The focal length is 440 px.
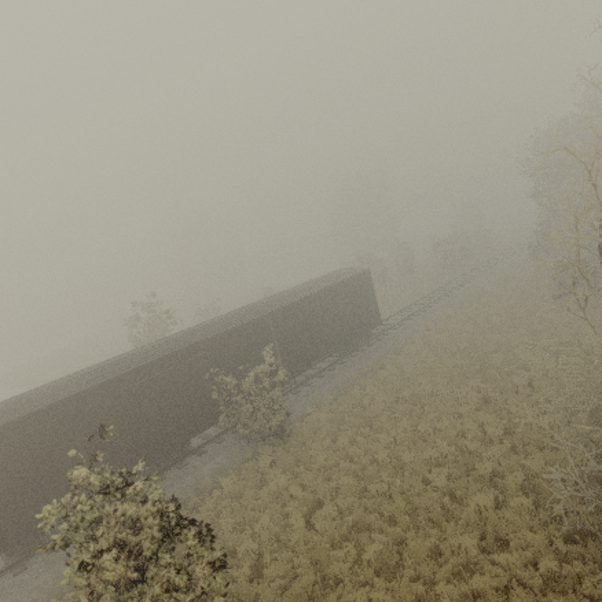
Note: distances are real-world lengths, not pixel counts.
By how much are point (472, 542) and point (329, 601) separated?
382cm

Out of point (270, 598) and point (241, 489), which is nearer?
point (270, 598)

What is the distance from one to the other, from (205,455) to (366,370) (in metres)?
10.4

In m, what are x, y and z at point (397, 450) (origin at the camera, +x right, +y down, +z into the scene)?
(3.48, 5.41, 16.94)

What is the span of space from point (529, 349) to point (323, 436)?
460 inches

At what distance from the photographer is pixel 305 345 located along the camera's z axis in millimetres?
23490

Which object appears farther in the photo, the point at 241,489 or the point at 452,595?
the point at 241,489

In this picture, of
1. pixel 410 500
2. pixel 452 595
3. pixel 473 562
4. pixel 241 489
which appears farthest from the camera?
pixel 241 489

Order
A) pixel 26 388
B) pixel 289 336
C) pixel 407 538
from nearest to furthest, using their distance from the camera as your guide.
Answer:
1. pixel 407 538
2. pixel 289 336
3. pixel 26 388

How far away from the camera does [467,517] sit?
13.1 metres

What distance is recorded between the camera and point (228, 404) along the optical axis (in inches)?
722

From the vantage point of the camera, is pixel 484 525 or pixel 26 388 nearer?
pixel 484 525

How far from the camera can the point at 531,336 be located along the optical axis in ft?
83.1

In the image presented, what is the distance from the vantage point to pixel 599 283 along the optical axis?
101ft

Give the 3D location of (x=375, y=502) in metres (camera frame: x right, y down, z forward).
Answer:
(2.28, 6.27, 14.59)

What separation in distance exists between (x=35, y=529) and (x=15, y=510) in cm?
93

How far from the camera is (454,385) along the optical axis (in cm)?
2161

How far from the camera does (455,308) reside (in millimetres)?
34007

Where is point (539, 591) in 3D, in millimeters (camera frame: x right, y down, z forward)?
(5222, 6386, 10734)

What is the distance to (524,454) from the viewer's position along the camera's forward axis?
15.8m
